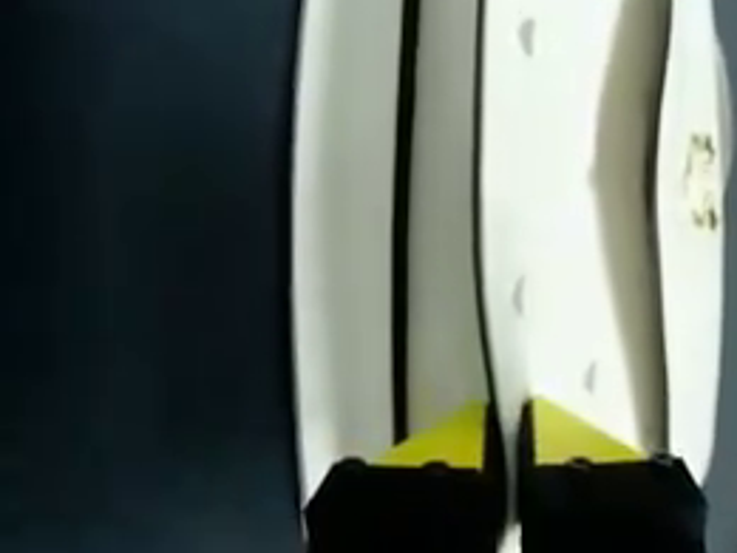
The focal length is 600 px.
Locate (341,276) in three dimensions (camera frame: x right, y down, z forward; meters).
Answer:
(-0.006, 0.000, 0.139)

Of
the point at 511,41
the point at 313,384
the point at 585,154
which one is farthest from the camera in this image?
the point at 313,384

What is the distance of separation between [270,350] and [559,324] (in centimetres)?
6.3

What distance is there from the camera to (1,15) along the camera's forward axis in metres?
0.090

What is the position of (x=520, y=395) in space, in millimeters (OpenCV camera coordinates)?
(26, 22, 104)

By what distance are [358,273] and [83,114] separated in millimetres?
70

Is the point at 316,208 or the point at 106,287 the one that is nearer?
the point at 106,287

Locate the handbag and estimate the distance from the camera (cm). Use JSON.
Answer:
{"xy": [545, 92], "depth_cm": 10.4}

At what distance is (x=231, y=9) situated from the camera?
0.119 m

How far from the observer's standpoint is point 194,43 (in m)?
0.116

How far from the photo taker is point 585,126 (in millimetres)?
115

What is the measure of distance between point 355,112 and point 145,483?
0.318 ft

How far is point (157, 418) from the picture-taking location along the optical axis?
11.8 centimetres

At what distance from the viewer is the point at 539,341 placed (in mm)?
111

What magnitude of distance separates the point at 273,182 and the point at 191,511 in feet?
0.248

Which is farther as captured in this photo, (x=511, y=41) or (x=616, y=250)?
(x=616, y=250)

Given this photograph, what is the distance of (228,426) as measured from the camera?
5.06 inches

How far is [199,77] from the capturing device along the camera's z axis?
0.118 m
